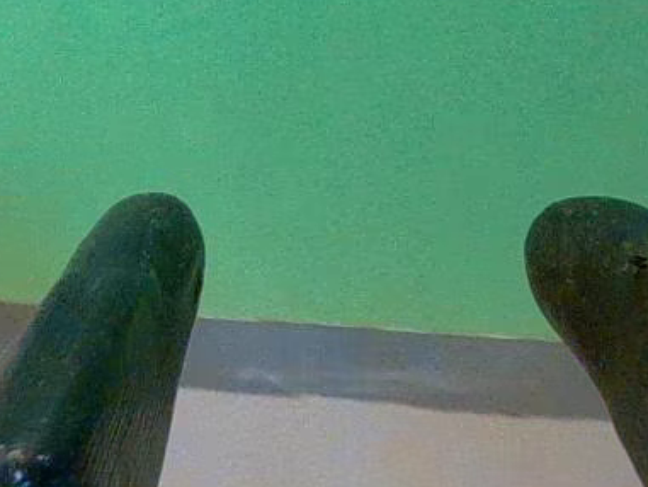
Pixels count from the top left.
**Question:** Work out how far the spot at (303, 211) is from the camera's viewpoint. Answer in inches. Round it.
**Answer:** 9 in

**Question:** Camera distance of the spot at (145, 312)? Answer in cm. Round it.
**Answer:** 7 cm

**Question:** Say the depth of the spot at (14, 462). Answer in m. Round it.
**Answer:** 0.06 m

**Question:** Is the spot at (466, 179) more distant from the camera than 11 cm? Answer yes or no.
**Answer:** Yes

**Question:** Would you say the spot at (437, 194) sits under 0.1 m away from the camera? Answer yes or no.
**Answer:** No

